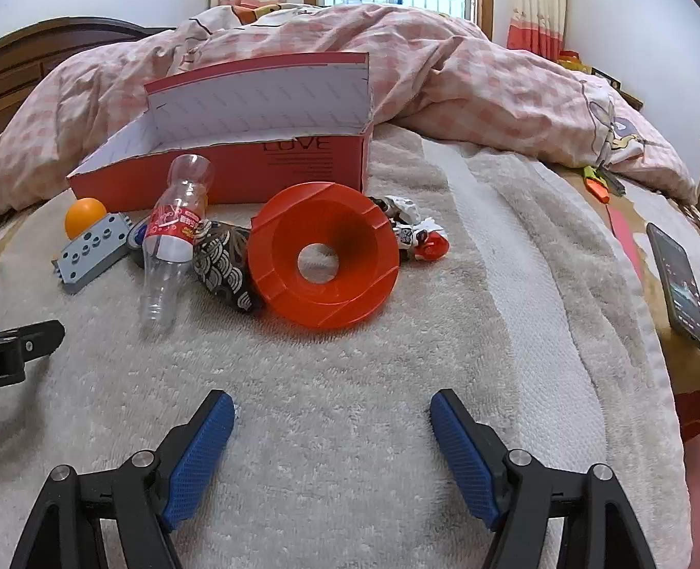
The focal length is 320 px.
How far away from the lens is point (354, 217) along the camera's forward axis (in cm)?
15.2

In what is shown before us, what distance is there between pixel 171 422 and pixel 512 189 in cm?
26.4

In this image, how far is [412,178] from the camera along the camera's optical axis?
9.48 inches

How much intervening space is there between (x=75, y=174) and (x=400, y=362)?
312 mm

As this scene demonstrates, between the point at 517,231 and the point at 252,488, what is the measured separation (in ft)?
0.696

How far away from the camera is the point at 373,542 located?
0.077 meters

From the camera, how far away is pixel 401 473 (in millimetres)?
95

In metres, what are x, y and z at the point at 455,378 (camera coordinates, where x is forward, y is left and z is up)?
(0.122, -0.044, -0.038)

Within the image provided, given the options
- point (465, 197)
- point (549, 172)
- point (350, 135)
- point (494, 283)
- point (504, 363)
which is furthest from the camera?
point (549, 172)

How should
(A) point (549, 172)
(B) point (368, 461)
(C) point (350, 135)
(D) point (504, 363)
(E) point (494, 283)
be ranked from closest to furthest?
1. (B) point (368, 461)
2. (D) point (504, 363)
3. (E) point (494, 283)
4. (C) point (350, 135)
5. (A) point (549, 172)

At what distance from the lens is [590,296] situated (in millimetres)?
155

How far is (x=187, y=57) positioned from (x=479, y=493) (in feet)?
1.739

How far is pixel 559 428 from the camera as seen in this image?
0.338ft

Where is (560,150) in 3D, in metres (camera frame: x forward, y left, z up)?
(0.317, -0.273, 0.178)

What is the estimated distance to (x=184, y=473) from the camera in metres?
0.062

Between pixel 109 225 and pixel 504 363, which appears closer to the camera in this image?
pixel 504 363

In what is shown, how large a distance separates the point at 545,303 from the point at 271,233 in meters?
0.149

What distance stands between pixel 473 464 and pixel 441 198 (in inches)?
7.57

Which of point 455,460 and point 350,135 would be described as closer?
point 455,460

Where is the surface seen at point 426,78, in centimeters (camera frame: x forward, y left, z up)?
(30.6, -9.2, 24.1)

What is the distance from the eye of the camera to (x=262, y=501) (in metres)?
0.085

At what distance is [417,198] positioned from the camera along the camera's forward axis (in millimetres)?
226

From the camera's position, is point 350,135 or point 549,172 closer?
point 350,135
